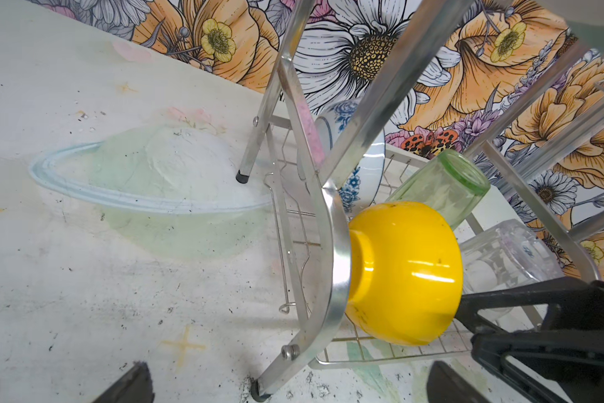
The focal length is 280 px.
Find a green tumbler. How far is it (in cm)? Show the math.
Location: (441, 183)
Edges: (418, 170), (465, 217)
Apparent size = √((465 − 418)² + (217 − 170)²) = 66 px
Real size ≈ 6.8 cm
Depth = focal length × real size ÷ apparent size = 280 × 6.8 ÷ 66 = 28.8 cm
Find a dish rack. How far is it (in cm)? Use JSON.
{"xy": [337, 257], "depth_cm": 13.5}
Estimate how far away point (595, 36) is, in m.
0.167
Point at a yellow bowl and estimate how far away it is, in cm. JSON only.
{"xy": [403, 273], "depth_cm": 18.5}
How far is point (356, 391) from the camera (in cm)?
25.9
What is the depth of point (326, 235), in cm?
14.2
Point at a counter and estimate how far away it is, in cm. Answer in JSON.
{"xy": [32, 282], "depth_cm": 20.2}
